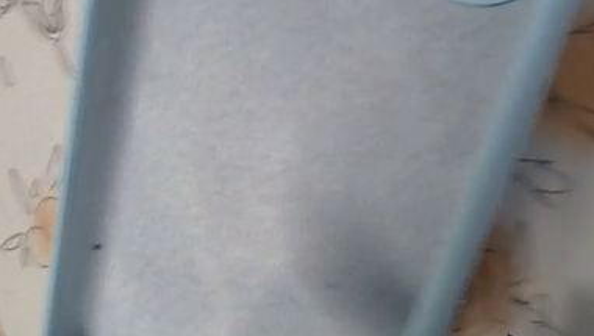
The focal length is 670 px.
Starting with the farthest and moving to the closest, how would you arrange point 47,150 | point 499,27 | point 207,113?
point 47,150
point 207,113
point 499,27

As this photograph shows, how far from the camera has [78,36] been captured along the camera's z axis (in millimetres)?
136

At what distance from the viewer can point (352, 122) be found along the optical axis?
107mm

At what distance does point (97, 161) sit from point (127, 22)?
3.0 cm

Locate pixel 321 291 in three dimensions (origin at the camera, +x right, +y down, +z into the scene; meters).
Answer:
(0.004, 0.022, 0.118)

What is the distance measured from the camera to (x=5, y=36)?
148mm

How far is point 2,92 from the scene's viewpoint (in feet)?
0.503

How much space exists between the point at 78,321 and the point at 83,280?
0.038ft

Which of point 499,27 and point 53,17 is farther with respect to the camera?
point 53,17

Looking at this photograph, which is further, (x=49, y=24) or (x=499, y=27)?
(x=49, y=24)

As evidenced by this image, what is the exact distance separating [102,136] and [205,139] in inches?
1.02

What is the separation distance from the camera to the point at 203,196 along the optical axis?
12.6cm

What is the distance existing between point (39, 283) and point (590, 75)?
0.430 ft

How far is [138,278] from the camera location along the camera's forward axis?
137 millimetres

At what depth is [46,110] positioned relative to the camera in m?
0.147

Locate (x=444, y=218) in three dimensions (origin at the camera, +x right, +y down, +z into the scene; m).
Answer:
(0.023, 0.008, 0.102)

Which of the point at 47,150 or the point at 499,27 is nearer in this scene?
the point at 499,27

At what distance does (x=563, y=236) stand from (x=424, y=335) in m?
0.028

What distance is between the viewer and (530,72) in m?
0.090

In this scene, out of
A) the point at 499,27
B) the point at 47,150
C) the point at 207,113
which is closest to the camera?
the point at 499,27

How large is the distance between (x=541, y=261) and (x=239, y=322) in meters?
0.058

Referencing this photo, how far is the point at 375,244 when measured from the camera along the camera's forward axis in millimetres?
110

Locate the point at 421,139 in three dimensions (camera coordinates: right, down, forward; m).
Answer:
(0.019, -0.004, 0.102)
